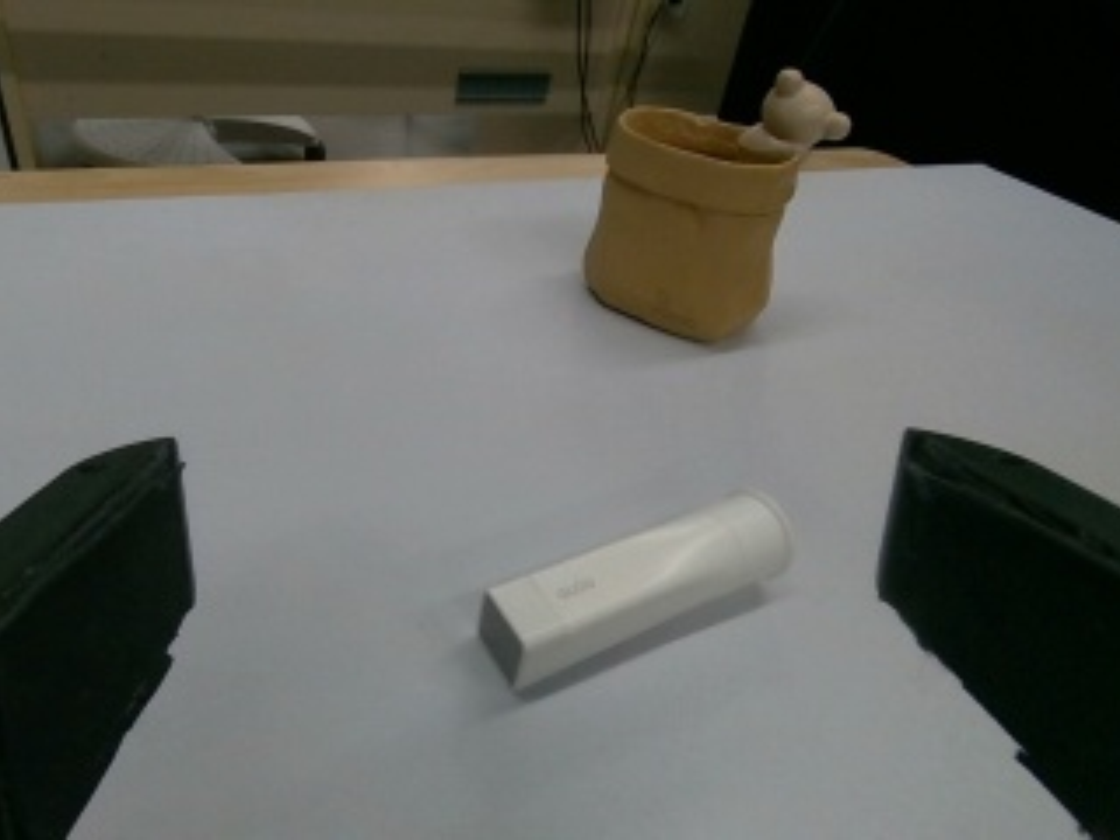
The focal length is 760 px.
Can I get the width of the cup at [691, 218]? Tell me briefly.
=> From the image, the width of the cup at [691, 218] is estimated at 7.3 cm.
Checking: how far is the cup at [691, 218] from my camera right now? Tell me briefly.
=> In camera coordinates, the cup at [691, 218] has a depth of 30.2 cm.
